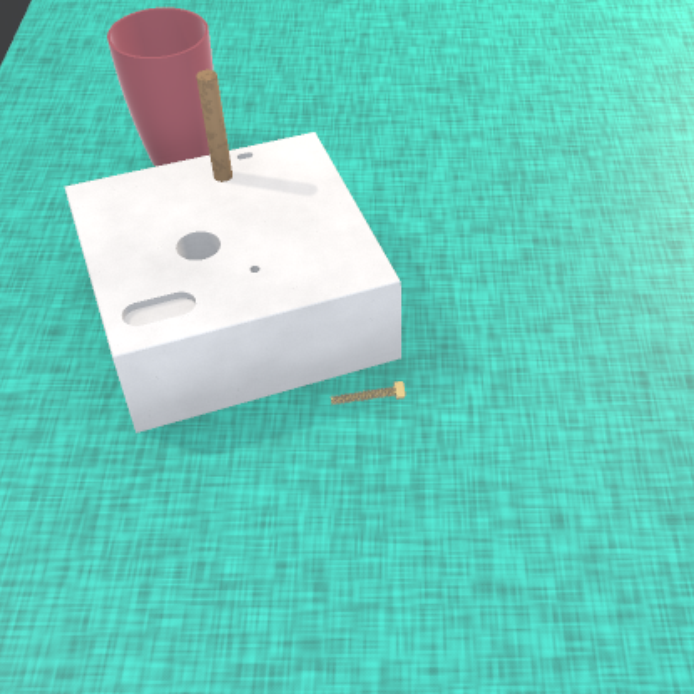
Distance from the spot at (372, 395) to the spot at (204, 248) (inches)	4.4
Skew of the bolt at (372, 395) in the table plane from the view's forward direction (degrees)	83
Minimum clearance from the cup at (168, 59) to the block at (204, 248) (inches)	2.2
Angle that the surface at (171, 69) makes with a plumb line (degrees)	1
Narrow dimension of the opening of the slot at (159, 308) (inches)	0.6
